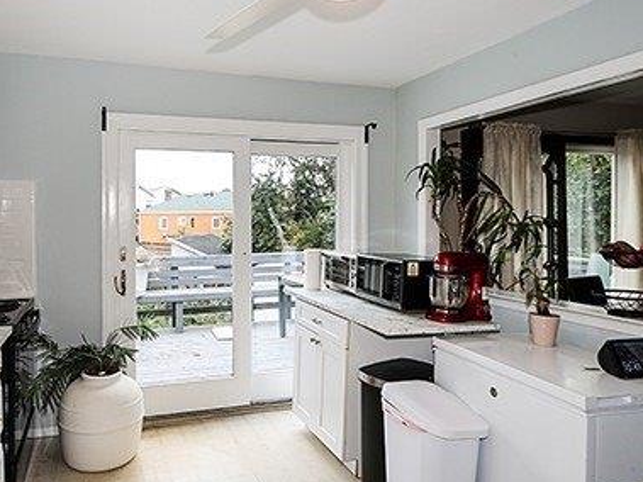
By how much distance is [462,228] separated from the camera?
3.59 meters

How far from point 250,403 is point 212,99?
219 centimetres

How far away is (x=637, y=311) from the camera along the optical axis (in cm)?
244

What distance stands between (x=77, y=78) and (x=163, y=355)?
193 centimetres

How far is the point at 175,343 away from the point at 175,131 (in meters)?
1.46

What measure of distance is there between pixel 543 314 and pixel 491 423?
61 centimetres

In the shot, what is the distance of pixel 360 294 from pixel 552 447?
1530 mm

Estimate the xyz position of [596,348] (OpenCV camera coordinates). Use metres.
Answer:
(1.24, 0.49, 2.50)

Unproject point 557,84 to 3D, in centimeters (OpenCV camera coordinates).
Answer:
(116, -78, 267)

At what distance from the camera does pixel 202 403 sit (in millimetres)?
3503

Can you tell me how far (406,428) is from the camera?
215 centimetres

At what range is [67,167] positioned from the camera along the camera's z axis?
3075mm

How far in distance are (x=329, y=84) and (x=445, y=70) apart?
0.82 metres

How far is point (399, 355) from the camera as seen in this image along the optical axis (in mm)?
2826

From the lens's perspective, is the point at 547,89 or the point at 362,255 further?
the point at 362,255

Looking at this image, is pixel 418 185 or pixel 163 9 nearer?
pixel 163 9

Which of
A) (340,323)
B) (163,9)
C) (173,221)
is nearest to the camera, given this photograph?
(163,9)

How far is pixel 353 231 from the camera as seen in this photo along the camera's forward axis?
12.9 ft

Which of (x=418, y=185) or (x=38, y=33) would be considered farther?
(x=418, y=185)

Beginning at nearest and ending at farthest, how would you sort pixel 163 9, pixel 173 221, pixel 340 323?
pixel 163 9 < pixel 340 323 < pixel 173 221

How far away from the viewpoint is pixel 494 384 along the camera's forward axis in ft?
6.96

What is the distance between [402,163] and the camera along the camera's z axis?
155 inches

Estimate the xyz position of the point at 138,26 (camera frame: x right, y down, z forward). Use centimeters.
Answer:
(-98, -115, 260)
